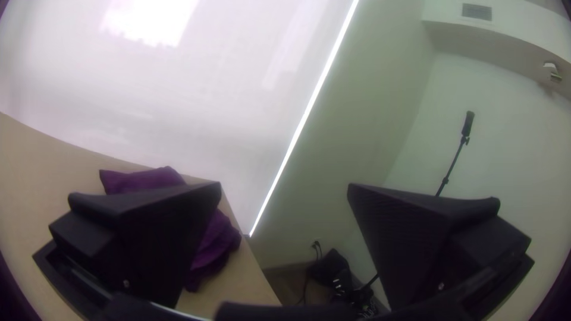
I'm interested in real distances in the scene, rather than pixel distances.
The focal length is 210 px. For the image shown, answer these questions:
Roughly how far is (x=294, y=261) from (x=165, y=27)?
5.083 feet

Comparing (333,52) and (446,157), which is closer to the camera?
(333,52)

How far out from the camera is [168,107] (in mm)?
595

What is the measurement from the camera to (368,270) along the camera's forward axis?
128.8cm

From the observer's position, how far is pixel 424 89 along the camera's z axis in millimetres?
1257

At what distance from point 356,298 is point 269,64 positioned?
1.604 m

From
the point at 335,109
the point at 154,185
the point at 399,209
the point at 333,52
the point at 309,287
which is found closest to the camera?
the point at 399,209

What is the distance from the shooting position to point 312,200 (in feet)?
3.569

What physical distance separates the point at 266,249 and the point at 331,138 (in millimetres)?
766

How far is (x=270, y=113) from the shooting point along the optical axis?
2.575 feet

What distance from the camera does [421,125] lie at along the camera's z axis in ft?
4.146

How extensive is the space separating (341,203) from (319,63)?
87.4 cm

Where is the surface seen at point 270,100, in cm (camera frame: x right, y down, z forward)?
(-5.7, -13.4, 76.4)

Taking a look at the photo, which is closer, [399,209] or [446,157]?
[399,209]

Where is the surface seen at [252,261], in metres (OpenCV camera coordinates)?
(-0.072, 0.267, 0.374)

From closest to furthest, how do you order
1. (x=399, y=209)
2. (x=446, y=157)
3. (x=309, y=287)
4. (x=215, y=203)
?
1. (x=399, y=209)
2. (x=215, y=203)
3. (x=446, y=157)
4. (x=309, y=287)

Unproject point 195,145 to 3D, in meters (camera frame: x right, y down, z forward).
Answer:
(-0.329, 0.035, 0.691)

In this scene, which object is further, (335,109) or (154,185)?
(335,109)

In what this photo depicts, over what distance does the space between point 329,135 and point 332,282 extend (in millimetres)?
1181

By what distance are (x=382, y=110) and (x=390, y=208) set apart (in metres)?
1.156

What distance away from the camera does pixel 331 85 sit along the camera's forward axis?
0.864 m

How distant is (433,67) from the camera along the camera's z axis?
1222mm

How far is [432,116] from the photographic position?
1206mm
